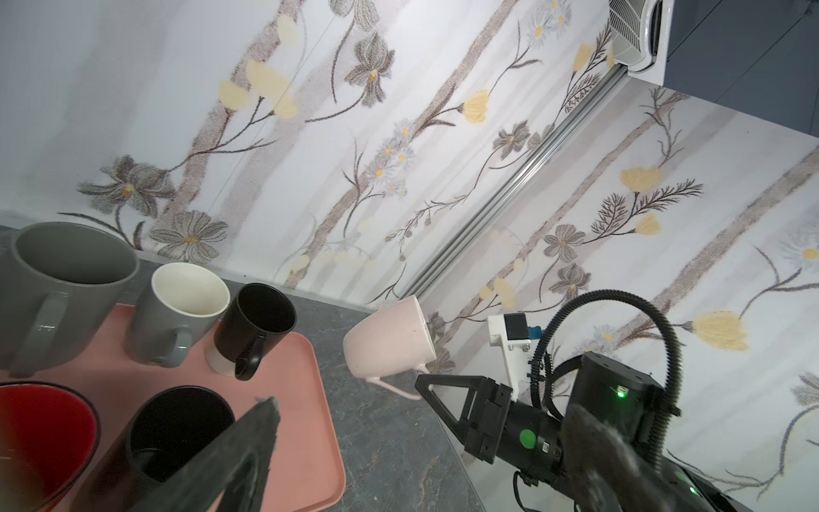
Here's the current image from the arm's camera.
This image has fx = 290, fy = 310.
- To find the handle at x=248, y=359 in the image after spotting the pink mug, should I look left or right?
- Left
- Which edge of the image, left or right, is the gripper closer to than the handle is?
- Right
- If you stood in front of the camera facing into its lens, which hand would be on the side of the pink tray at x=117, y=382: left or right?
- Right
